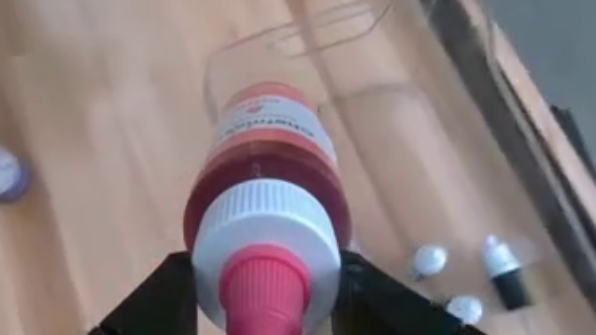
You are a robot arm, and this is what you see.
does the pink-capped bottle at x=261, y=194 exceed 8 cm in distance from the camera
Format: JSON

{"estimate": true}

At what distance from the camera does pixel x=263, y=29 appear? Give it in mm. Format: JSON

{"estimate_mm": 456}

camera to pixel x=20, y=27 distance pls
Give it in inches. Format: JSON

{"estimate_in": 17.7}

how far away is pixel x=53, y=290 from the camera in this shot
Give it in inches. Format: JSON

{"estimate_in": 15.1}

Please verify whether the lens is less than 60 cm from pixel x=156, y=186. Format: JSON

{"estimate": true}

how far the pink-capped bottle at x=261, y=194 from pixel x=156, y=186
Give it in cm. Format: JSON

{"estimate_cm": 32.4}

